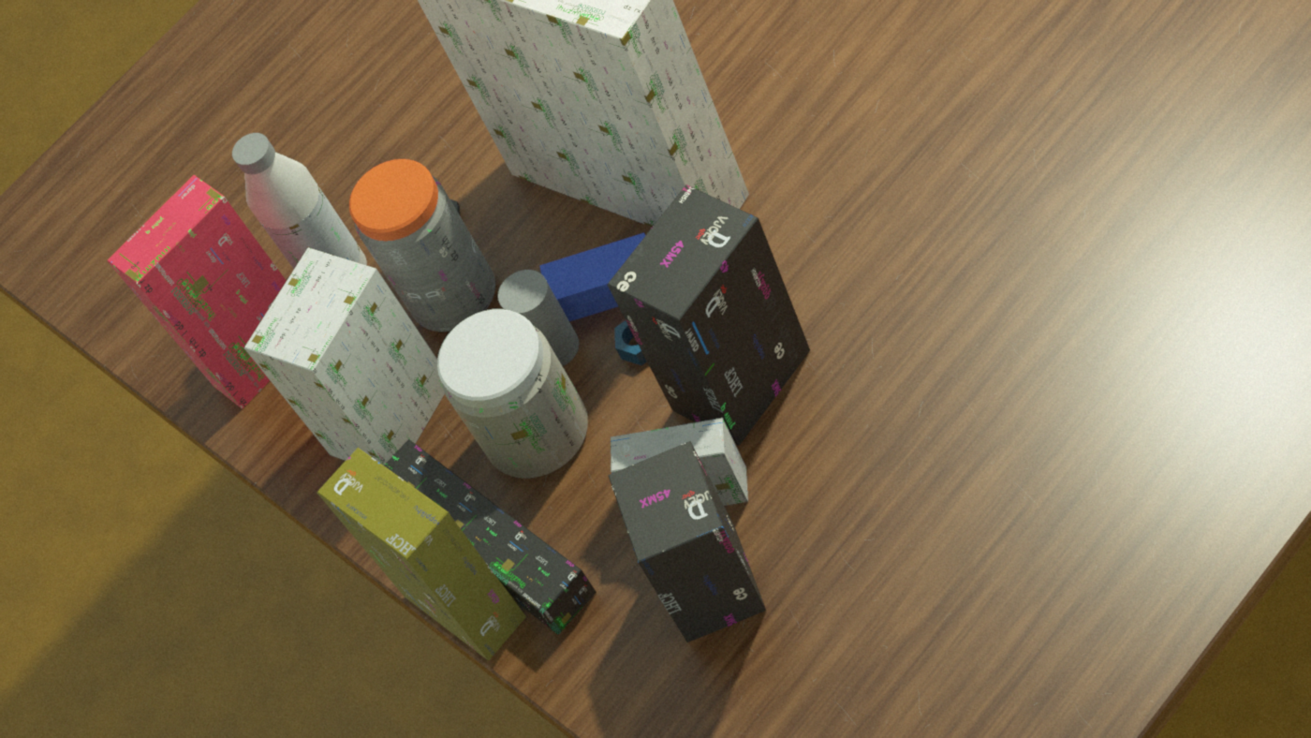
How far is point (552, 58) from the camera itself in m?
1.558

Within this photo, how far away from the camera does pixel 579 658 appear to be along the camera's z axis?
1.529m

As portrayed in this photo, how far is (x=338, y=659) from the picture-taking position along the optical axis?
8.603ft

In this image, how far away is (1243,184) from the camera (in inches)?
62.51

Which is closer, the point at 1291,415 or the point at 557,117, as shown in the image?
the point at 1291,415

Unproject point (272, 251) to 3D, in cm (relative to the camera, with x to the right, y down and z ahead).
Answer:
(-32.4, -9.9, 181.0)

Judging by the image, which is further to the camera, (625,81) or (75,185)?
(75,185)

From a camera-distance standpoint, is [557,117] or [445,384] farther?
[557,117]

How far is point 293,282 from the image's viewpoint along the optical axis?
156.9 centimetres

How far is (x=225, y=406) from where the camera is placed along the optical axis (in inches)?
68.33

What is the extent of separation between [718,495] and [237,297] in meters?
0.425

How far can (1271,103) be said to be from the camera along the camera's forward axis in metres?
1.618

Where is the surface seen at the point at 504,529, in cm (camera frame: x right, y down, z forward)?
(-11.0, 11.7, 155.7)

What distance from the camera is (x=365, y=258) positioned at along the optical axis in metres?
1.778

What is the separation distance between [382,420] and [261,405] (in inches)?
6.18

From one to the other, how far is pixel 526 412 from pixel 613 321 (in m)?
0.160

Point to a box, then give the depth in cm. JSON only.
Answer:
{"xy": [422, 553], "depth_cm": 142.3}

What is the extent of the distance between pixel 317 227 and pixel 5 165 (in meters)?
1.705
